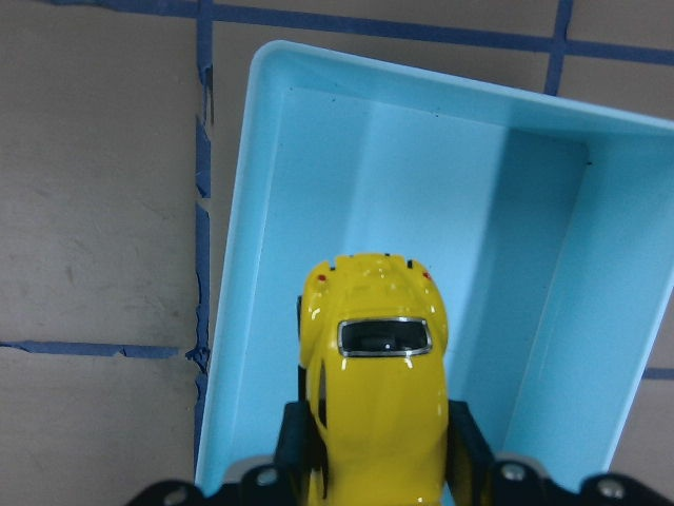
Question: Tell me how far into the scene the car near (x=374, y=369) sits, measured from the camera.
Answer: Roughly 13.1 cm

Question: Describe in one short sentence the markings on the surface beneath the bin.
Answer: Strips of dark blue tape form a grid of lines, torn in places.

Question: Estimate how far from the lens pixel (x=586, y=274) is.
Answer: Roughly 33.9 cm

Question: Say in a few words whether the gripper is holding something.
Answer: Yes, it is.

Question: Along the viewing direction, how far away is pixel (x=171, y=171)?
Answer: Roughly 33.3 cm

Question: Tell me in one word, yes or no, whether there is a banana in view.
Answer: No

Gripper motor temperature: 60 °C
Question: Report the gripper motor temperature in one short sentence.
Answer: The gripper motor temperature is 60 °C.

